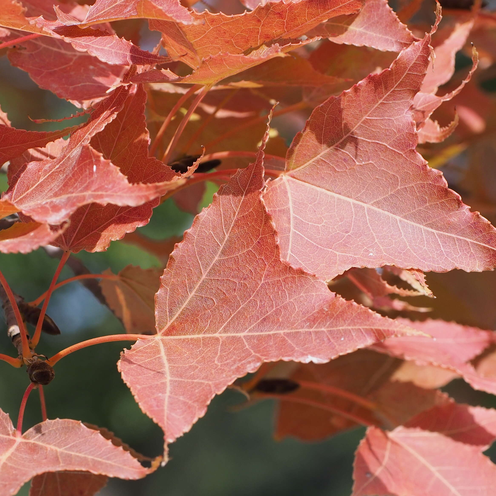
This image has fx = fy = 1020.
> the depth at the long petiole at column 12, row 302?
I'd say 0.333 m.
> What is the depth value of the red leaf stem at column 96, row 342?
Somewhere near 0.323 m.
> What's the depth of the orange-tinted leaf at column 235, row 311 in this frame?
I'd say 0.289 m.
